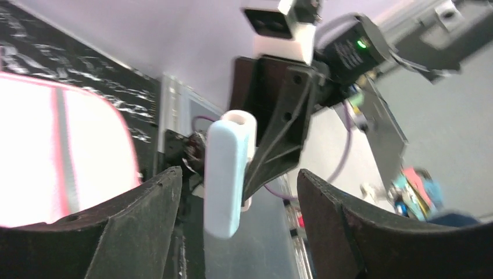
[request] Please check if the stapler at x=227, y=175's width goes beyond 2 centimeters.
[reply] Yes
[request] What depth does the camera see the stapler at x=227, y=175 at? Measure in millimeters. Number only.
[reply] 189
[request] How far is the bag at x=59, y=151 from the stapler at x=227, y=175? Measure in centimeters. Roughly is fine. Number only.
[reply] 14
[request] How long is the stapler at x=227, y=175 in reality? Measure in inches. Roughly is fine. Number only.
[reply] 4
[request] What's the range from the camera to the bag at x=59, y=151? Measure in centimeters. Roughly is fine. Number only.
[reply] 21
